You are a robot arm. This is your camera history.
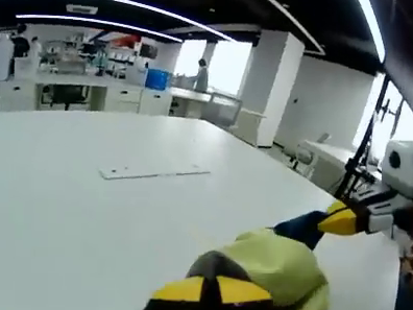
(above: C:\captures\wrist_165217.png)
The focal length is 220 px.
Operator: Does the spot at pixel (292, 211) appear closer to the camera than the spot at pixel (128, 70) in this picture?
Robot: Yep.
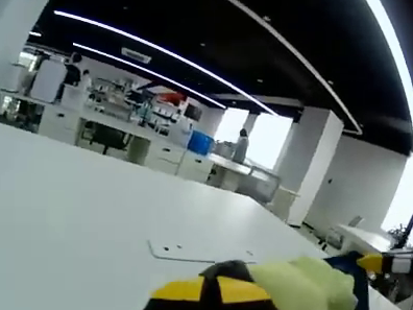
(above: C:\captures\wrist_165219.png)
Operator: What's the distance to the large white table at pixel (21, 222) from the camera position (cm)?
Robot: The depth is 24 cm.
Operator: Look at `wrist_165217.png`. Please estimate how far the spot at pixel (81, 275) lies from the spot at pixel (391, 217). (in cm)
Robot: Somewhere around 38 cm.
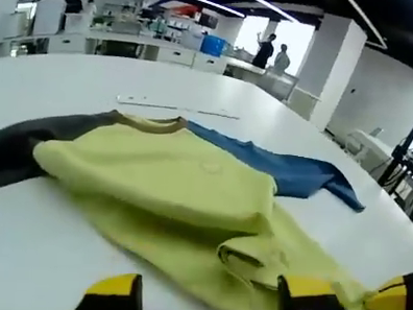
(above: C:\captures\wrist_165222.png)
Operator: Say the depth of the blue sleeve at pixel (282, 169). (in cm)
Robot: About 37 cm.
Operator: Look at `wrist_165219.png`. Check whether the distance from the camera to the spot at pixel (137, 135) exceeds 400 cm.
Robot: Nope.
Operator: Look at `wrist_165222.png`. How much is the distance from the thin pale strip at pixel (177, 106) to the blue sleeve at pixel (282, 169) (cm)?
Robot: I get 26 cm.
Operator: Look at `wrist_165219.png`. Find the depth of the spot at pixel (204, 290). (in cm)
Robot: About 9 cm from the camera.
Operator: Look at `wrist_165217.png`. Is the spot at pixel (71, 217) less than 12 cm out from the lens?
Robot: Nope.
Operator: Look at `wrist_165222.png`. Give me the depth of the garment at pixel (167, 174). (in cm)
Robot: Depth: 26 cm.
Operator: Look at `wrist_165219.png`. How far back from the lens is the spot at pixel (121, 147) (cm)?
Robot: That's 307 cm.
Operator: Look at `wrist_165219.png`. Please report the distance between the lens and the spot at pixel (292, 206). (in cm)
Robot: The camera is 416 cm from the spot at pixel (292, 206).
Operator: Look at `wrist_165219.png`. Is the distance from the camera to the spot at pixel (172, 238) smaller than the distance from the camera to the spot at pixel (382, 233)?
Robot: Yep.
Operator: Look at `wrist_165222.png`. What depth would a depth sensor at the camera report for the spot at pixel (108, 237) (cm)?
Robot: It's roughly 16 cm from the lens.
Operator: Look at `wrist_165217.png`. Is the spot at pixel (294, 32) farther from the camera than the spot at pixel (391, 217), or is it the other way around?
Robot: My answer is the spot at pixel (294, 32).
